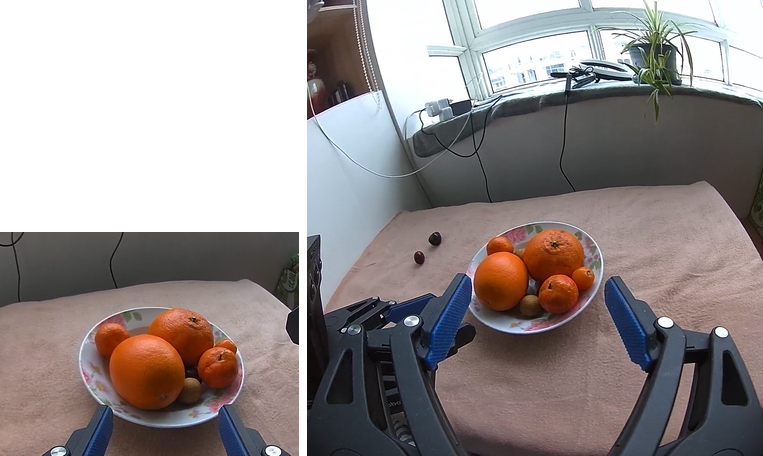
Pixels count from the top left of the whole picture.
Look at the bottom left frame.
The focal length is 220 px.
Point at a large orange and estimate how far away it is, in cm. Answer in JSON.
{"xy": [146, 371], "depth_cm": 17.1}
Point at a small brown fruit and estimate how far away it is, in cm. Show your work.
Location: (190, 390)
Endpoints: (186, 405), (196, 379)
Span in pixels = √((196 − 186)² + (405 − 379)²) = 28 px
True span ≈ 2.7 cm
Distance = focal length × true span / span in pixels = 220 × 2.7 / 28 = 21.2 cm
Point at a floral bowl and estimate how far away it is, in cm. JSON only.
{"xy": [91, 365], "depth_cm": 21.7}
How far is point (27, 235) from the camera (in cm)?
34.8
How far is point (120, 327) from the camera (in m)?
0.229
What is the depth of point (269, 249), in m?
0.670
